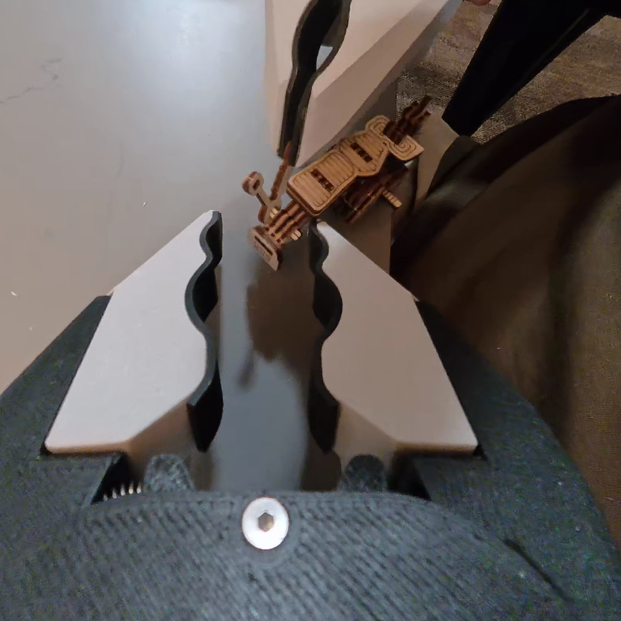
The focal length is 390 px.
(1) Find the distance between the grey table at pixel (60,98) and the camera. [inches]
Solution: 5.7 inches
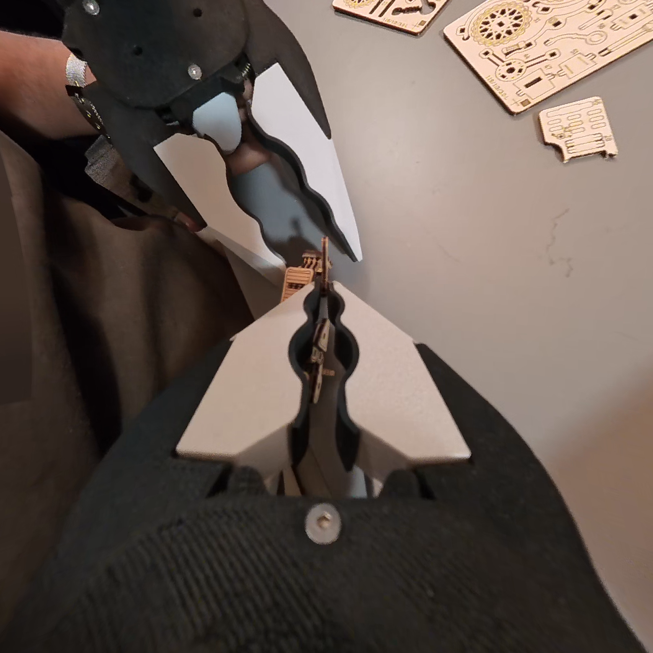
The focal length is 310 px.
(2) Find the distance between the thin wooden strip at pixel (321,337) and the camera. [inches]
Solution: 6.1 inches
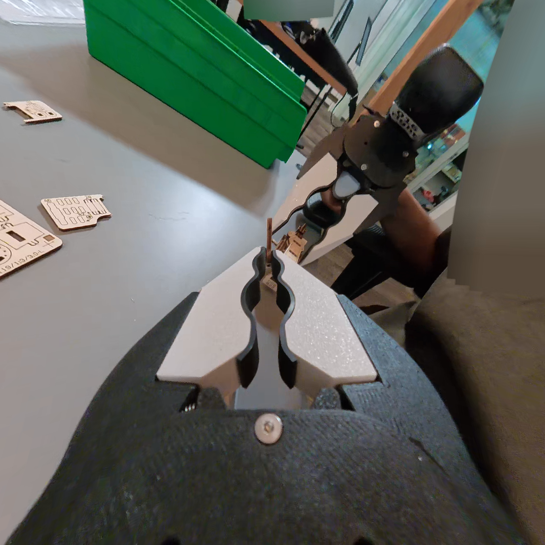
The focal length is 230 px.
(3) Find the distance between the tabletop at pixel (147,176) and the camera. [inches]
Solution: 8.9 inches
